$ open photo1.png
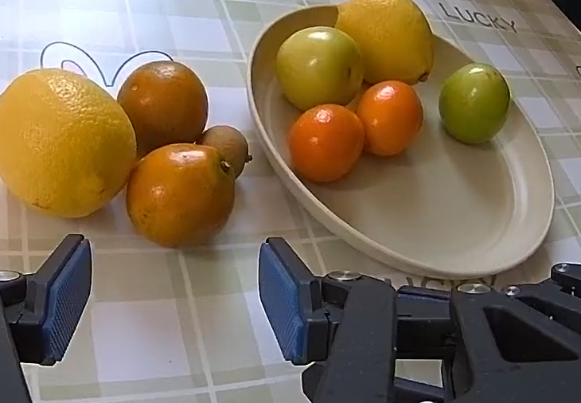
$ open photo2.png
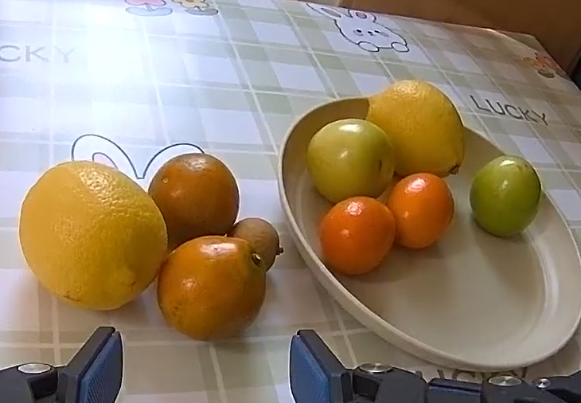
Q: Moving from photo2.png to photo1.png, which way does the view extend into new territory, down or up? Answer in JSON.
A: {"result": "down"}
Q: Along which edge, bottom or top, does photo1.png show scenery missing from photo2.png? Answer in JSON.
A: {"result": "bottom"}
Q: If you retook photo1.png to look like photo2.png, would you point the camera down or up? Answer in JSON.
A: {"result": "up"}
